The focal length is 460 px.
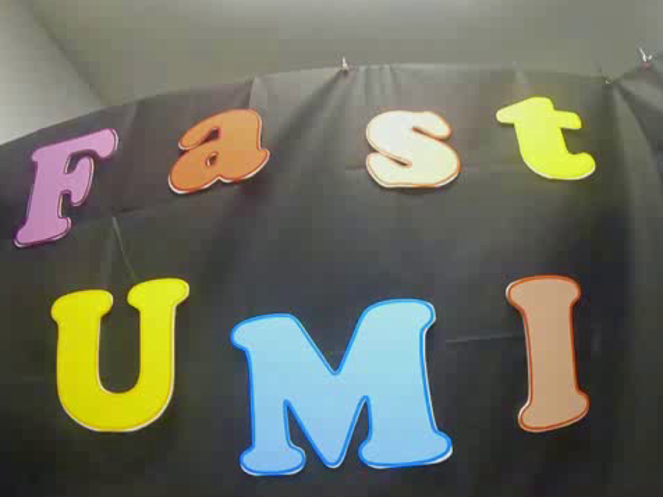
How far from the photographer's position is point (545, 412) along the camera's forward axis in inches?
26.21

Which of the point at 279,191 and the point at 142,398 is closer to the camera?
the point at 142,398

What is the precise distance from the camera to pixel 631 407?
2.151 feet

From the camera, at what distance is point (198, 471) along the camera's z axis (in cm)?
66.7

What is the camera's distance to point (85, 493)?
659 millimetres

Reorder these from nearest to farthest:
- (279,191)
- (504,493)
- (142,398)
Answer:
(504,493)
(142,398)
(279,191)

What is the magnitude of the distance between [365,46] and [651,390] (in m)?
1.458

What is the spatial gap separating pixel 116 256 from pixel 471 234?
66.7 cm

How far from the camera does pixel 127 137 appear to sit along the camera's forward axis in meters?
0.943

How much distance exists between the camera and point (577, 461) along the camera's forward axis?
628mm

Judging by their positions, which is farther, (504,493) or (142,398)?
(142,398)

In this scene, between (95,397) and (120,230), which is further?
(120,230)

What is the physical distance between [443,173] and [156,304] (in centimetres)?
59.0

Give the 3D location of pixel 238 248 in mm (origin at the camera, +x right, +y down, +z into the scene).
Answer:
(-165, -5, 812)

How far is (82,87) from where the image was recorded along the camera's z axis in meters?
1.613

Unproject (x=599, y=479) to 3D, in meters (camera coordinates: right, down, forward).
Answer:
(0.479, 0.453, 0.611)

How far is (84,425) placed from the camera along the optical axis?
71.0 centimetres

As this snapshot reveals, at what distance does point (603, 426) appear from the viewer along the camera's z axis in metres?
0.648

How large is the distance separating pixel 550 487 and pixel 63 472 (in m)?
0.926

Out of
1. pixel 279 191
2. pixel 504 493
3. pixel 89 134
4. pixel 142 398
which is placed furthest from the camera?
pixel 89 134

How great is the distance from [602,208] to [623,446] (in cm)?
53.9

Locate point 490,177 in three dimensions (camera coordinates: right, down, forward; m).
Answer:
(0.295, -0.168, 0.835)

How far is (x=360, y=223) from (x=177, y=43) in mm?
1329
